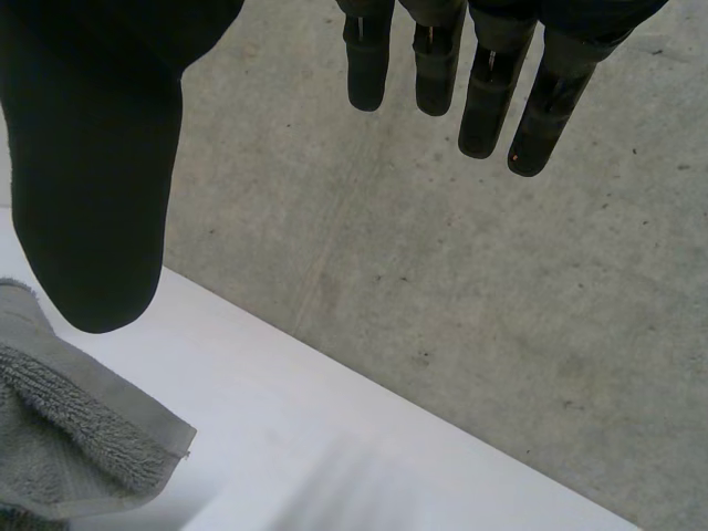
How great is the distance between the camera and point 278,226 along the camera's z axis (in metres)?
0.722

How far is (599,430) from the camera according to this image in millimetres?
579

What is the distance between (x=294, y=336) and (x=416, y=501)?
0.344 metres

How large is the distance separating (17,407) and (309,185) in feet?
1.752

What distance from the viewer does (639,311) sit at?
0.556 meters

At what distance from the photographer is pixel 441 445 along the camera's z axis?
0.576 meters

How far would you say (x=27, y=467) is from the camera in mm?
204

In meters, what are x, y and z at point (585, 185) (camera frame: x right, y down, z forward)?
(0.309, -0.101, 0.569)

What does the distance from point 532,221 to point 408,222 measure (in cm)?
17.1

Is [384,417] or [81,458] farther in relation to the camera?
[384,417]

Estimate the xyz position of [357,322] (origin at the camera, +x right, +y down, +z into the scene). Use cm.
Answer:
(1.2, 9.5, 68.6)

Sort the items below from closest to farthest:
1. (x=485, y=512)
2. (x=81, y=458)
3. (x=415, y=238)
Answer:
1. (x=81, y=458)
2. (x=485, y=512)
3. (x=415, y=238)

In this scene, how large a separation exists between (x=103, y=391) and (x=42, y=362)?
3.3cm

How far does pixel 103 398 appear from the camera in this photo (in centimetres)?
23.1

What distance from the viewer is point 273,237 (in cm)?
72.6

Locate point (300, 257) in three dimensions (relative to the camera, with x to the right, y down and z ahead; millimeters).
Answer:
(-81, -8, 712)

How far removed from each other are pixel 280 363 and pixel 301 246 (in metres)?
0.194

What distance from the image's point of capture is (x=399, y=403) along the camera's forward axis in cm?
64.4

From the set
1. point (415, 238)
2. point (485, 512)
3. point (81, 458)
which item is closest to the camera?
point (81, 458)

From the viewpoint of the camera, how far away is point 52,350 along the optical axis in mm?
219

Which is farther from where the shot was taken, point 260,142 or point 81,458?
point 260,142

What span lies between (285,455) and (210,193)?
48.8 cm

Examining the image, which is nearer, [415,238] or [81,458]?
[81,458]
